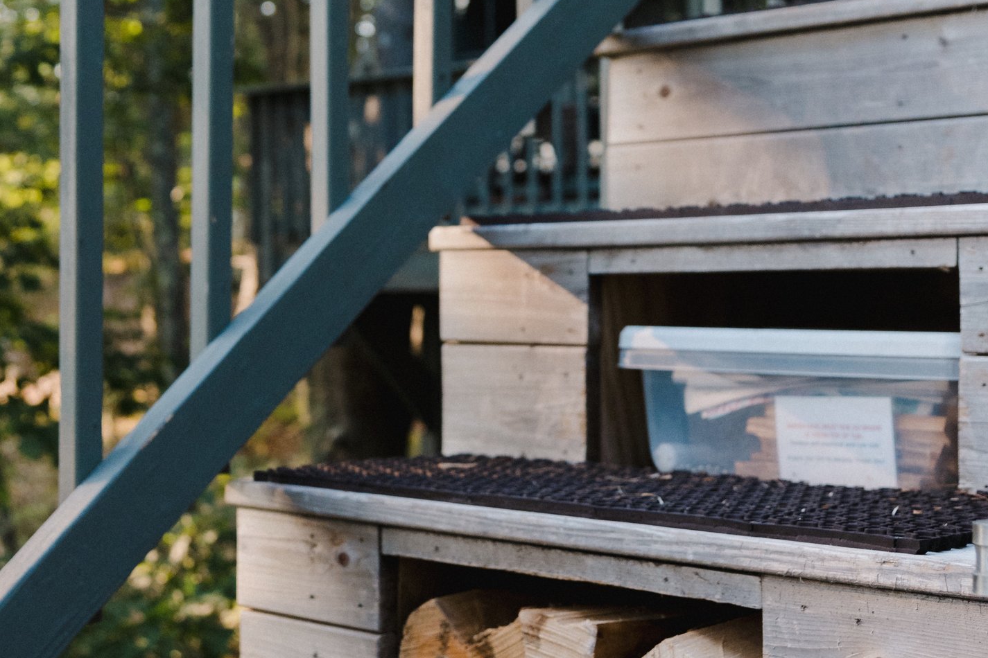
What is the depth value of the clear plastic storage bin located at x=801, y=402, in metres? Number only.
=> 2.08
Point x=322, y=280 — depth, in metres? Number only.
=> 2.10
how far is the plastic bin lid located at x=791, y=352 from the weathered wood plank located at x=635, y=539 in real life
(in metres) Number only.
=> 0.37
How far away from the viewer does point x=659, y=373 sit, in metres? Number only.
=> 2.24
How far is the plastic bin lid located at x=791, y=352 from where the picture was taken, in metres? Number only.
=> 2.07
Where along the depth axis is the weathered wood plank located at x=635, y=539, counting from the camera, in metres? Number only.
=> 1.79
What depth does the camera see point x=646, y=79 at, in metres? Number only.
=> 2.58
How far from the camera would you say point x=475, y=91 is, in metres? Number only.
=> 2.30
